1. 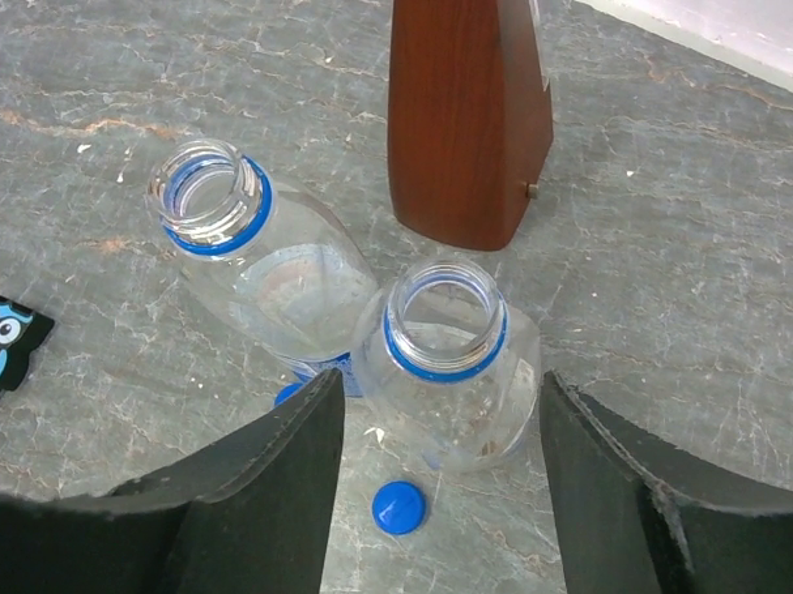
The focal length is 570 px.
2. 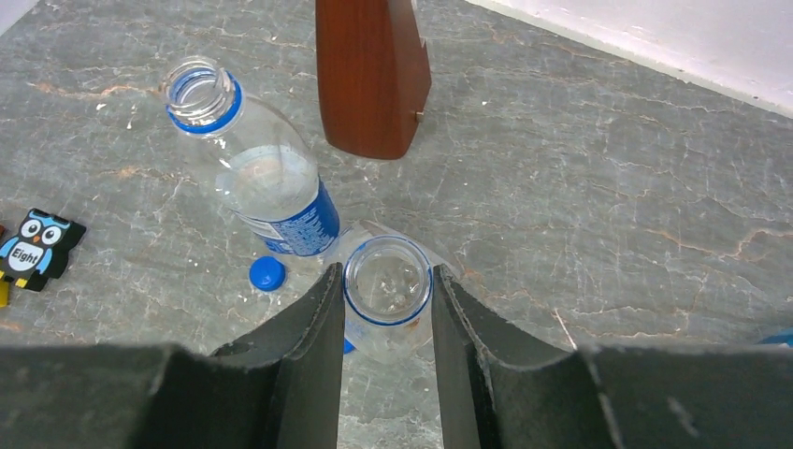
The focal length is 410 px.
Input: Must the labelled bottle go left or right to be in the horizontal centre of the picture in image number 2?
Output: right
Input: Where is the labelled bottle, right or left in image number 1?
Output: left
